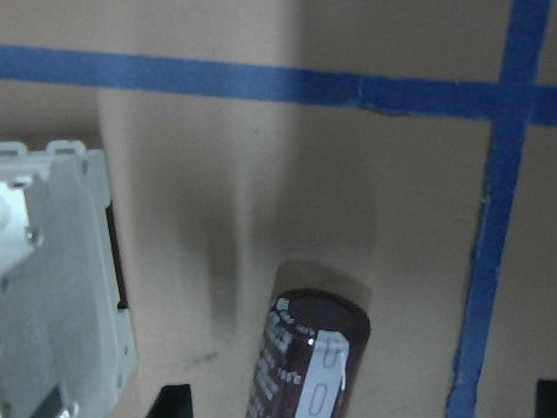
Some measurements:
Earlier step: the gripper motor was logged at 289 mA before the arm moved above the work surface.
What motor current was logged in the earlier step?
The logged motor current was 289 mA.

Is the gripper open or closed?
It is open.

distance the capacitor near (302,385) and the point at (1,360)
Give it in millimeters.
Around 74 mm

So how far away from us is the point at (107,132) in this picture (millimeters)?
Around 169 mm

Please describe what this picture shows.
The picture shows a dark cylindrical component with a light stripe and a grey plastic housing on a brownish surface marked with blue tape.

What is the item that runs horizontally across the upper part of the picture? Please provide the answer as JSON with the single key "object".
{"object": "strip of blue tape"}

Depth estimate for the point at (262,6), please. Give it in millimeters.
Around 151 mm

